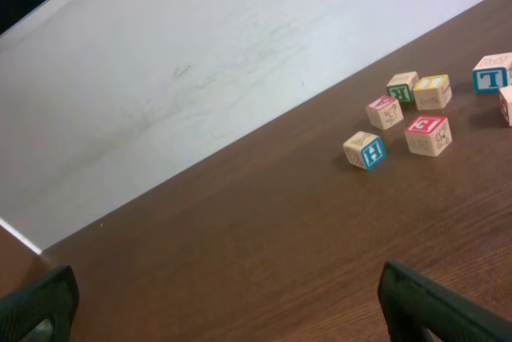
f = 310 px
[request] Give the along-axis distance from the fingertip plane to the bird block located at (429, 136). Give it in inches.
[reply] 8.8
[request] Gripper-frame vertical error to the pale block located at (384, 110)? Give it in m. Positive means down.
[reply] +0.028
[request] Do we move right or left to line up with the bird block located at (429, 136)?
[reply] right
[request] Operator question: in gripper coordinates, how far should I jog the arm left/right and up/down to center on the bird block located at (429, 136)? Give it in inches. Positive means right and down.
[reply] (+7.9, +1.2)
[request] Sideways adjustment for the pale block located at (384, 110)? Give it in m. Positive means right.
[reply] +0.194
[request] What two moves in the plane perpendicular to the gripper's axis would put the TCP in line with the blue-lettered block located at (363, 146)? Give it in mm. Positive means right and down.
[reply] (+150, +54)
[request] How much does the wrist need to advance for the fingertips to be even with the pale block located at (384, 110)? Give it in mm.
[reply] 310
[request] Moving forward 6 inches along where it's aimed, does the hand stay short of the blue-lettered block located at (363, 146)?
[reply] yes
